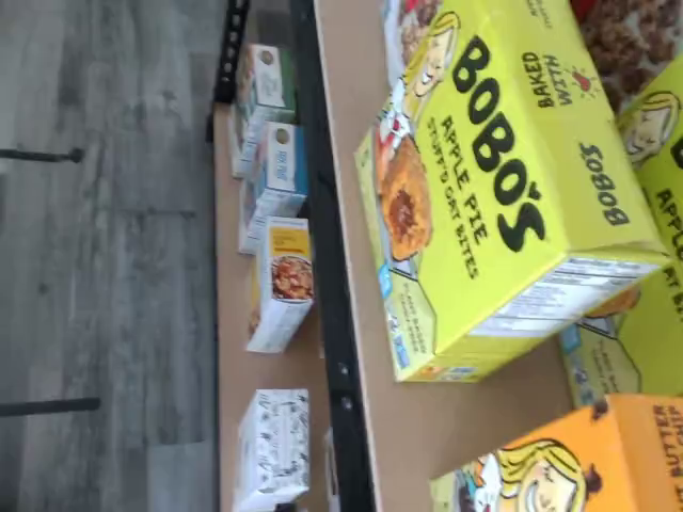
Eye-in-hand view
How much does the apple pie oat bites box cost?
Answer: Can't tell from the photo.
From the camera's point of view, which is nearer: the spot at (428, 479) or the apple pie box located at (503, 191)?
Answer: apple pie box located at (503, 191)
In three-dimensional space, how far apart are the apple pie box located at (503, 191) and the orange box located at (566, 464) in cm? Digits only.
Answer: 10.5
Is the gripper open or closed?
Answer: The gripper isn't clearly visible, so I can't tell whether it is open or closed.
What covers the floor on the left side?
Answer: Gray wood-look planks.
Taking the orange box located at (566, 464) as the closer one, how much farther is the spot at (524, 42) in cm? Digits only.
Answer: 5.1
